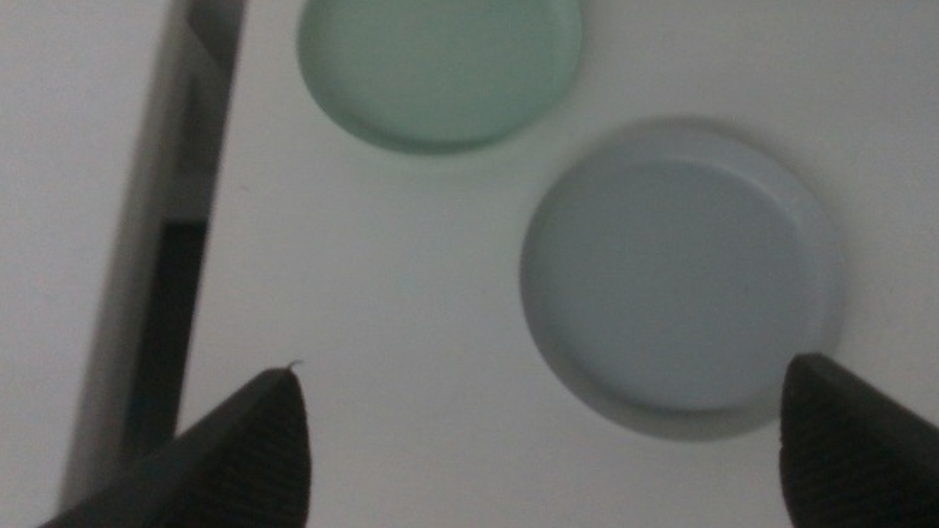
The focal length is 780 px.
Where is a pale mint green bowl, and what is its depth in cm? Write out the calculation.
Location: (441, 23)
Endpoints: (298, 36), (580, 36)
Size in the image = 580 - 298 = 282 px
Physical size ~ 18.6 cm
Distance from the camera = focal length * physical size / size in the image = 780 * 18.6 / 282 = 51.4 cm
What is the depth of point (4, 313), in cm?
45.7
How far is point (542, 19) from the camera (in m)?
0.525
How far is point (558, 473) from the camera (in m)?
0.423
